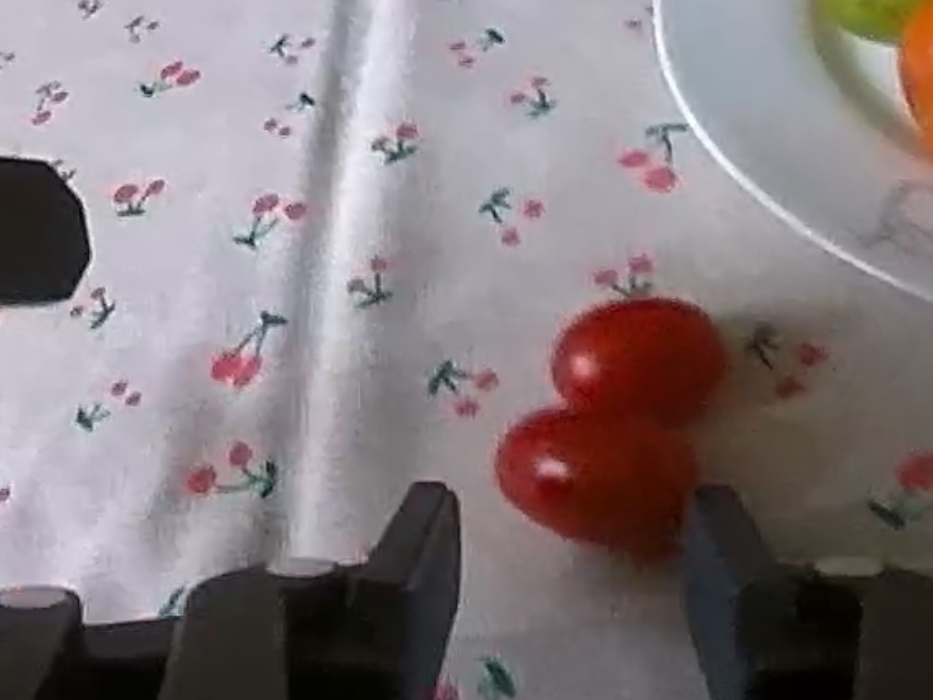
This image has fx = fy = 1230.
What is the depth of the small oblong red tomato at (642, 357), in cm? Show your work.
True size ≈ 2.6 cm
Edge pixels: (557, 341), (728, 373)
Size in pixels = √((728 − 557)² + (373 − 341)²) = 174 px
Depth = focal length × true size / size in pixels = 1230 × 2.6 / 174 = 18.4 cm
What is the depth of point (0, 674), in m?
0.07
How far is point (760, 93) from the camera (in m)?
0.22
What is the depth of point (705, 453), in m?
0.18
